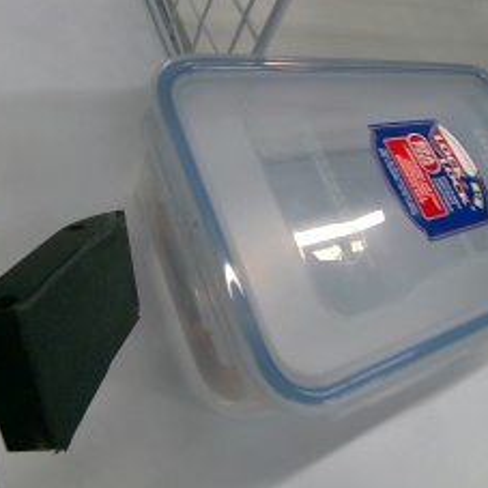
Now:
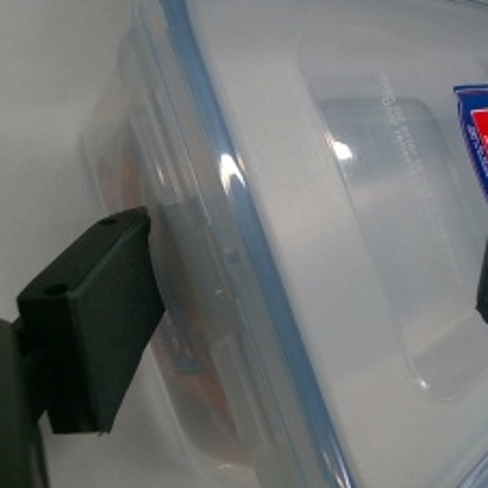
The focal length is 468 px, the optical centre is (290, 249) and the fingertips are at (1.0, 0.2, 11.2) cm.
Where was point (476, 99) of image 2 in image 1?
[390, 132]
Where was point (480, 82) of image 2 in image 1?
[397, 120]
